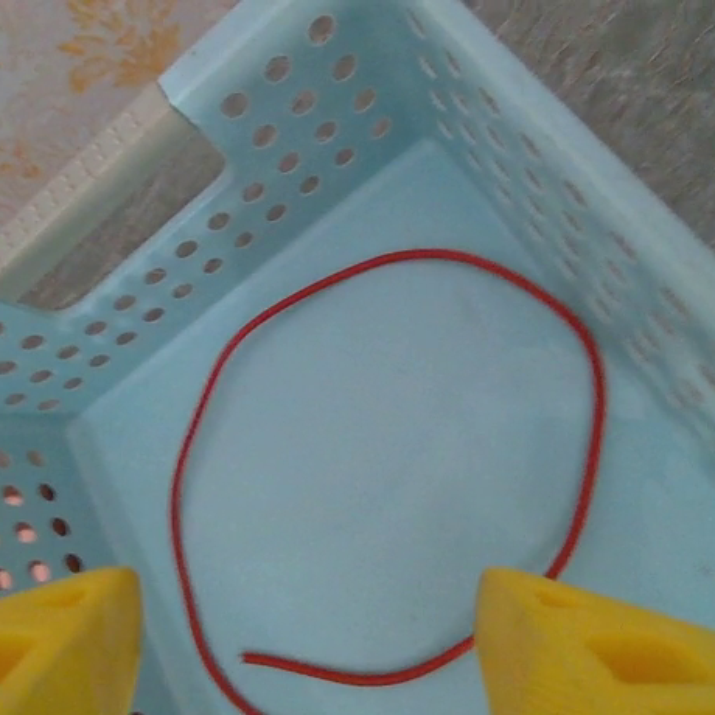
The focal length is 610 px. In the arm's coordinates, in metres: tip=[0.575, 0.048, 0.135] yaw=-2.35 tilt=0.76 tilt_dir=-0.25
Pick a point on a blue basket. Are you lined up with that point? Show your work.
Blue basket: at (317, 94)
Where the gripper would land if lowered vertically: (457, 538)
Error right in the image: about -0.023 m
Error up in the image: about 0.125 m
Image right, in the arm's axes = (cos(yaw), sin(yaw)) = (cos(-2.35), sin(-2.35)) = (-0.703, -0.711)
Image up, in the arm's axes = (-sin(yaw), cos(yaw)) = (0.711, -0.703)
Move = error right * image right + error up * image up = -0.023 * (-0.703, -0.711) + 0.125 * (0.711, -0.703) = (0.105, -0.072) m
Target = tip + move = (0.575, 0.048) + (0.105, -0.072) = (0.680, -0.024) m
Length of the move = sqrt(0.105^2 + (-0.072)^2) = 0.127 m
Lined up (within 0.02 m)? 0.127 >= 0.02, so no
